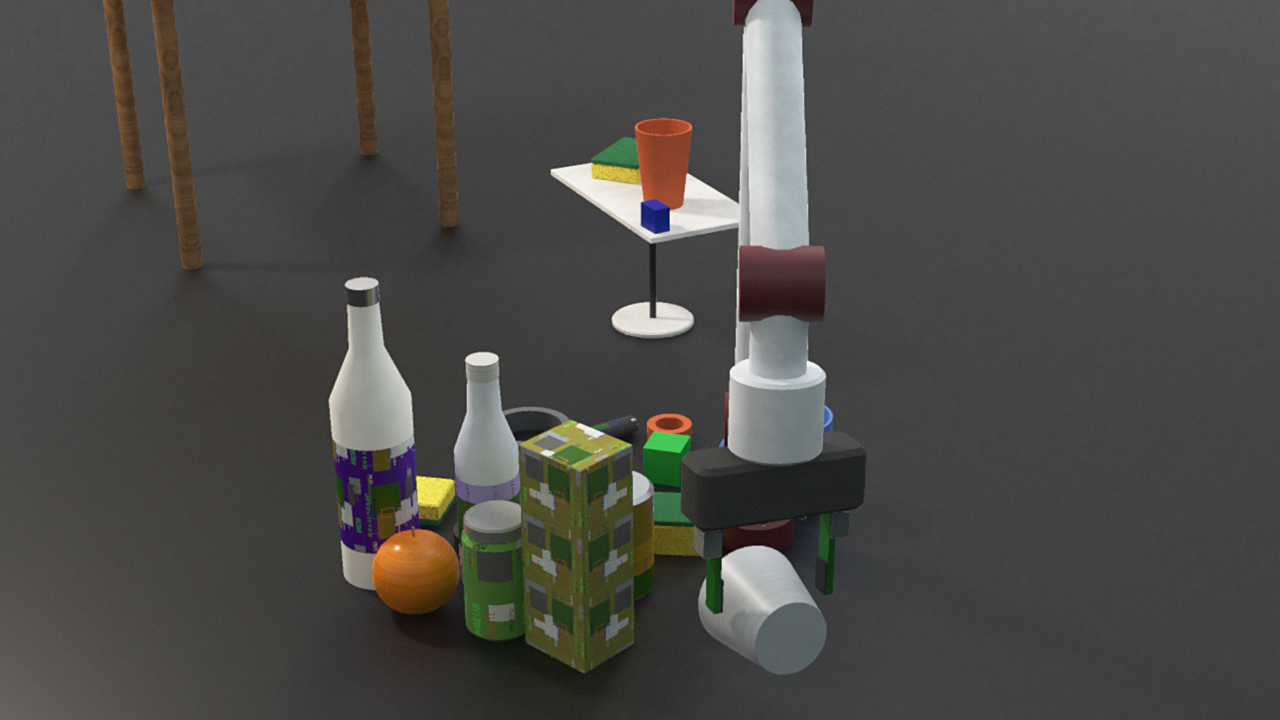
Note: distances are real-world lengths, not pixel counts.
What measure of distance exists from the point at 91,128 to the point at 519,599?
1.801 metres

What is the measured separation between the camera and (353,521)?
1701 mm

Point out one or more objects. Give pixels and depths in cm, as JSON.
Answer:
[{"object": "block", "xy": [655, 216], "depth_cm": 209.6}]

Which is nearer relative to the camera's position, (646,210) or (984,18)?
(646,210)

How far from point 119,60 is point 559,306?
2.816ft

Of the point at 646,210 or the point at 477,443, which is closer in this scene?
the point at 477,443

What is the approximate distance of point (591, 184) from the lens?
7.448 feet

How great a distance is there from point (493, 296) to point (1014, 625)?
3.182 ft

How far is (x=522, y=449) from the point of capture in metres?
1.556

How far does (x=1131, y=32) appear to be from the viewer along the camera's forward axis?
3.665m

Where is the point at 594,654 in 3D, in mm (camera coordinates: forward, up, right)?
(1599, -261, -40)

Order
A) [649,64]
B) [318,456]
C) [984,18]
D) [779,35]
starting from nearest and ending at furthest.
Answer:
[779,35]
[318,456]
[649,64]
[984,18]

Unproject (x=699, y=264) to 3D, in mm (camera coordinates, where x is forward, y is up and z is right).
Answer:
(2500, 133, 83)

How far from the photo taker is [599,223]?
8.705 feet

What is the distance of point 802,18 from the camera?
58.00 inches

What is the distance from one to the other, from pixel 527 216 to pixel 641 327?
469 millimetres

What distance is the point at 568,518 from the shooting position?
1.542m

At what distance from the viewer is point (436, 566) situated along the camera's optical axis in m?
1.653
